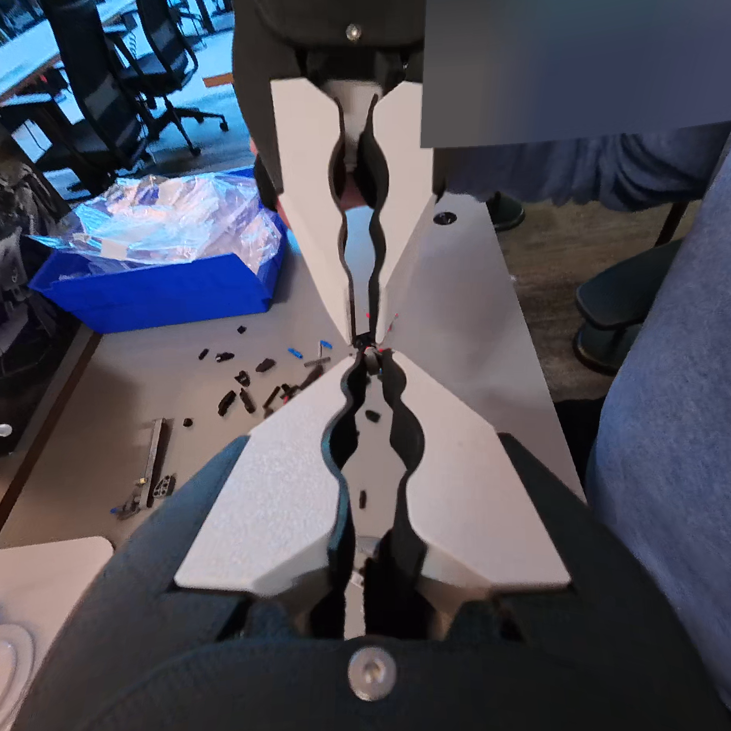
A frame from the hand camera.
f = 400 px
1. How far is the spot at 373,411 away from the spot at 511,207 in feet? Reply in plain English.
My estimate is 5.5 ft.
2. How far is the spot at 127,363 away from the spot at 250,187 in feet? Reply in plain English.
My estimate is 1.0 ft.
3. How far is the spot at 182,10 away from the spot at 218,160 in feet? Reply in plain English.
My estimate is 11.4 ft.
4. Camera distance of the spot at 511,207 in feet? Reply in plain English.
I'd estimate 5.9 ft.
